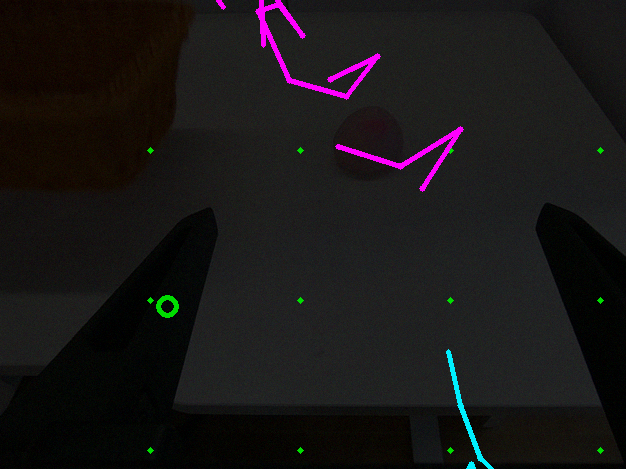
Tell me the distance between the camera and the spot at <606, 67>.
Approximately 18.1 inches.

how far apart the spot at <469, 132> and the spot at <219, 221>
Looks like 10.3 inches.

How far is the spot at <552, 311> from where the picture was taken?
10.9 inches or so.

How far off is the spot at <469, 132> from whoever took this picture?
16.5 inches.

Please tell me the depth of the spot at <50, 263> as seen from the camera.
13.1 inches, roughly.

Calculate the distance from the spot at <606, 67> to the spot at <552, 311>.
Approximately 13.8 inches.

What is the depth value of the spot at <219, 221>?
13.9 inches.

